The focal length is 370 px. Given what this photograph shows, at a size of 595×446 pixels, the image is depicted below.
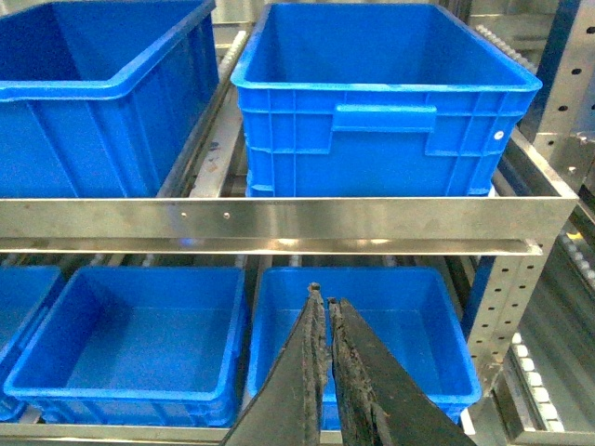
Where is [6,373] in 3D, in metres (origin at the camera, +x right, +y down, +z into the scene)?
(-0.614, 0.311, 0.773)

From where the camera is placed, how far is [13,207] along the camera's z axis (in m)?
0.453

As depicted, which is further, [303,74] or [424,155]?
[303,74]

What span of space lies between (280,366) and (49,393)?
2.625 ft

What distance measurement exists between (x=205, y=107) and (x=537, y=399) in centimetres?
93.2

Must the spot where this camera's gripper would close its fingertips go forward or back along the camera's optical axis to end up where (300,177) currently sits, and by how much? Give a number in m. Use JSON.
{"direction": "forward", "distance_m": 0.357}

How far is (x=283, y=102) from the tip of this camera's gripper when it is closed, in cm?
33.4

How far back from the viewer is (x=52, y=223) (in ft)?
1.536

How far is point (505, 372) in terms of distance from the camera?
84.1 cm

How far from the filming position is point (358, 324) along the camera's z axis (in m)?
0.085

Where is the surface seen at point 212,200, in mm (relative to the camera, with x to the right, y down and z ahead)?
(-99, -30, 426)

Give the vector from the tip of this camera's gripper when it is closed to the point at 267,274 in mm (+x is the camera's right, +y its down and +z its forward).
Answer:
(-79, 87, 743)

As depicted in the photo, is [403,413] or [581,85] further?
[581,85]

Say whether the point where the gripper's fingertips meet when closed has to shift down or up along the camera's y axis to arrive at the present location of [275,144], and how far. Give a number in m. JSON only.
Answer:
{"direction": "up", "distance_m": 0.118}

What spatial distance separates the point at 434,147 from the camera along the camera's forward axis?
431 millimetres

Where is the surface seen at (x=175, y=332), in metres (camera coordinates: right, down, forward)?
(-0.297, 0.255, 0.888)

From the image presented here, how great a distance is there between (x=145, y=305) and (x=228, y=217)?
0.597 m

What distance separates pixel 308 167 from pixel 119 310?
0.711 meters

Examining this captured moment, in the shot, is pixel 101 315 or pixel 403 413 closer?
pixel 403 413

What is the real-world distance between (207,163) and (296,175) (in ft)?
0.579

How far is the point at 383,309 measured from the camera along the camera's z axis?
89.3cm

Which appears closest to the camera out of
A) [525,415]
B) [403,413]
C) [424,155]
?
[403,413]

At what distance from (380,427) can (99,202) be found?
0.464 m

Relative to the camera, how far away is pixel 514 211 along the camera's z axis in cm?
43.1

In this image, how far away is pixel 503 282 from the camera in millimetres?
547

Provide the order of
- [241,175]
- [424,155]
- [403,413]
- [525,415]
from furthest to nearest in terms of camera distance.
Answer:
[525,415], [241,175], [424,155], [403,413]

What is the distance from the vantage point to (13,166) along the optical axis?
46.0 cm
